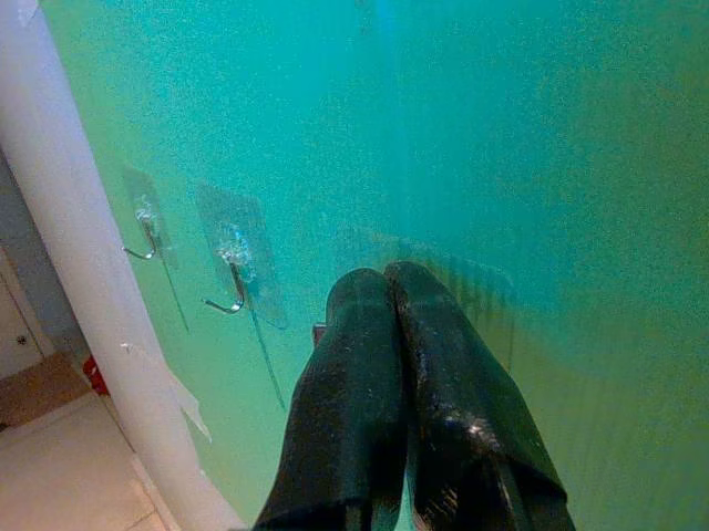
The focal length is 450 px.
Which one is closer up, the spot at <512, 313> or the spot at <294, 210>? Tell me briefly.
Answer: The spot at <512, 313> is the nearer one.
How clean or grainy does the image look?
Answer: Quite grainy, with a strong colour tint
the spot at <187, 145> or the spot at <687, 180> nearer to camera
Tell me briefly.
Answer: The spot at <687, 180>, it seems.
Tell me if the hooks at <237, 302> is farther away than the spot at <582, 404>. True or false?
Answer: true
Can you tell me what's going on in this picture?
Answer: Two dark gripper fingers point at a blue-green surface with two metal hooks on clear adhesive pads, and a tiled floor shows at the lower left.
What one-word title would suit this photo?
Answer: Hooks
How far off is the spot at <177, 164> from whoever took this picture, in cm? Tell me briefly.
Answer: The camera is 18.6 cm from the spot at <177, 164>.
